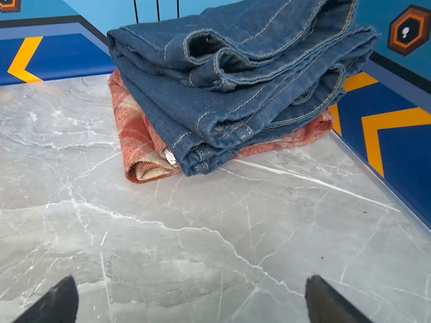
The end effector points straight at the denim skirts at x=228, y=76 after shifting 1 inch to the right and 2 inches up.
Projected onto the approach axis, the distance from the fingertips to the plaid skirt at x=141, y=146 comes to 6 inches.
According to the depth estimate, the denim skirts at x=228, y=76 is 7 inches from the camera.
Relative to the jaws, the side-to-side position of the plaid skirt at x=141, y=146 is 2 inches to the left.
